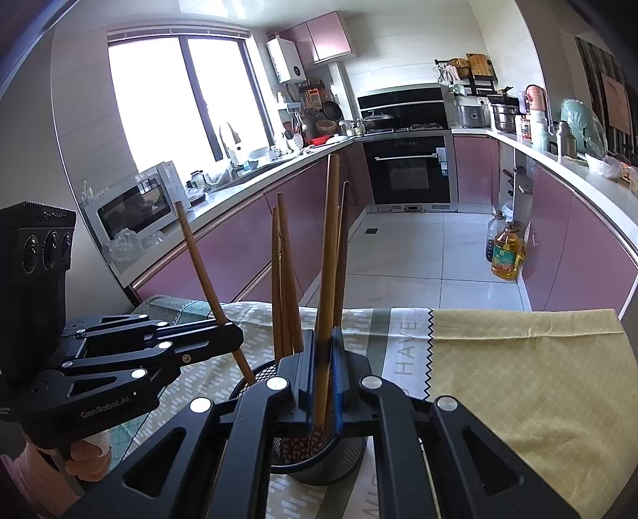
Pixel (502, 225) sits 47.2 inches from the camera.
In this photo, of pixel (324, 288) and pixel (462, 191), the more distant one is pixel (462, 191).
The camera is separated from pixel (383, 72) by 72.1 inches.
